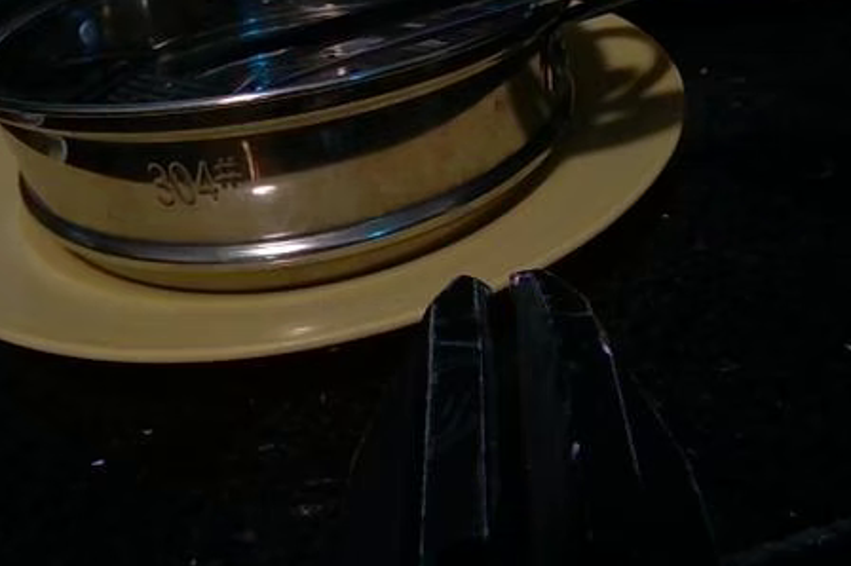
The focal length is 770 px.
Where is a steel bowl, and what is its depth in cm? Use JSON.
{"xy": [189, 168], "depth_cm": 16.4}
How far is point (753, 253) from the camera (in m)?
0.18
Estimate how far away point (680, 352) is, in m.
0.16
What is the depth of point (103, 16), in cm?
24.0
